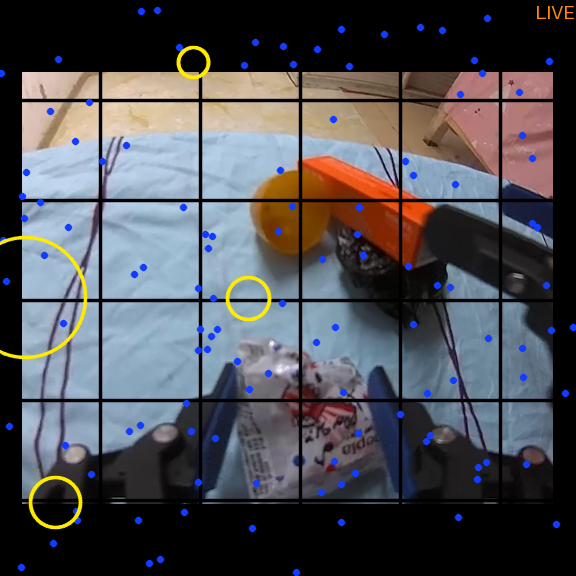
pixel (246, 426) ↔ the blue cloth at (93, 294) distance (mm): 105
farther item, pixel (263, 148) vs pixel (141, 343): pixel (263, 148)
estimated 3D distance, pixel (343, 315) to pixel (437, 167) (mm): 178
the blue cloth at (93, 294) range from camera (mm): 142
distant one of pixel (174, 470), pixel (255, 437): pixel (255, 437)
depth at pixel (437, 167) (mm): 242
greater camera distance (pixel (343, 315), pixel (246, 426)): pixel (343, 315)
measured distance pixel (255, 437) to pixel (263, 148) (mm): 186
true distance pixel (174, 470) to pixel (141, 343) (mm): 82
